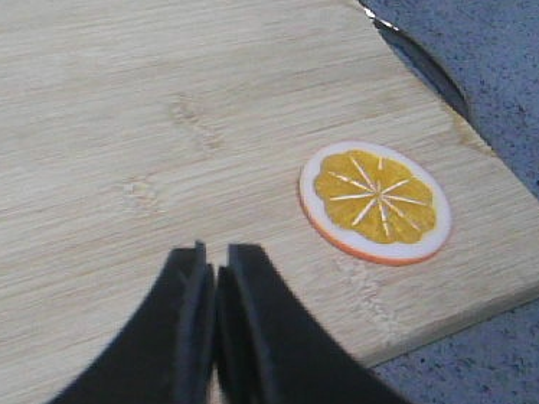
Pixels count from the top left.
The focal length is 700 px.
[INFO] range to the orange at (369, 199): 10.6 inches
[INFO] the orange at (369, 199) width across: 2.3 inches
